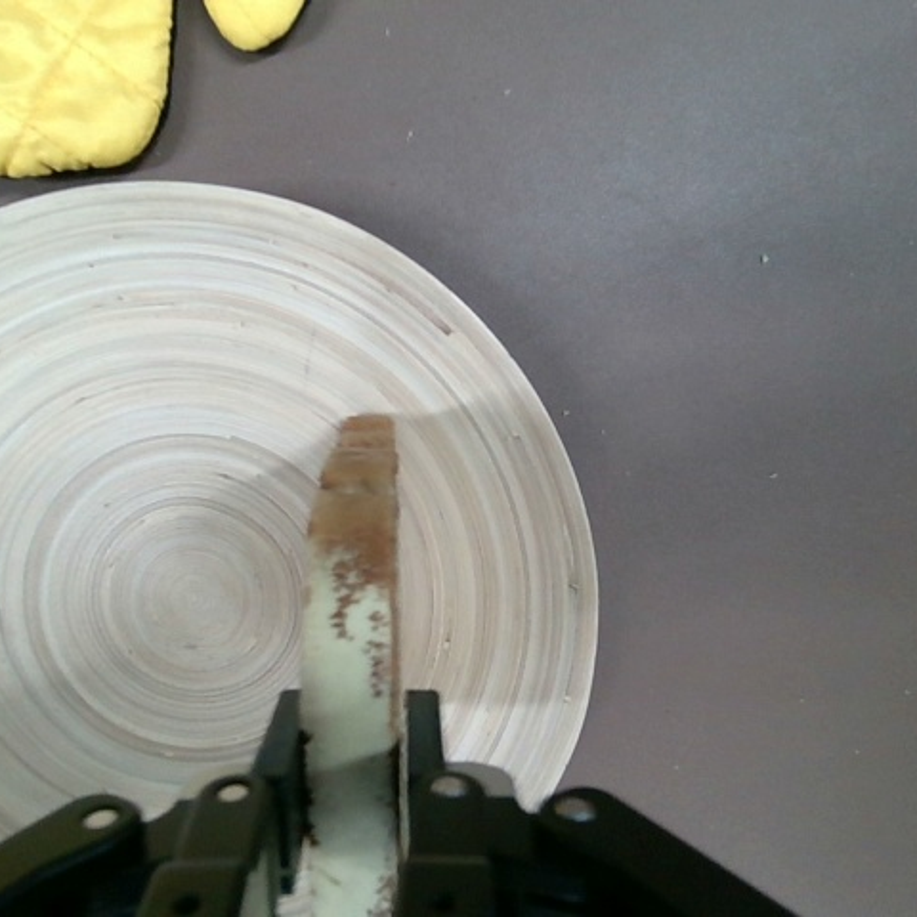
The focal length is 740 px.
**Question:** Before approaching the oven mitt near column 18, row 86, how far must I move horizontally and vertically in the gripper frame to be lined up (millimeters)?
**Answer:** Move 120 millimeters left and 176 millimeters up.

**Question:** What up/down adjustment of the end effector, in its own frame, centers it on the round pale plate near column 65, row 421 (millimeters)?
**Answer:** The gripper should go 62 millimeters up.

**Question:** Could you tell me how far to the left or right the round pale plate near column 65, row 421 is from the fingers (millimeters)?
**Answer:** Close to 111 millimeters left.

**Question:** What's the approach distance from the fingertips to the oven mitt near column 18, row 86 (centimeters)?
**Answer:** 10.7 centimeters or so.

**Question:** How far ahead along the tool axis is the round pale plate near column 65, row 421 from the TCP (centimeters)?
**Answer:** 11.0 centimeters forward.

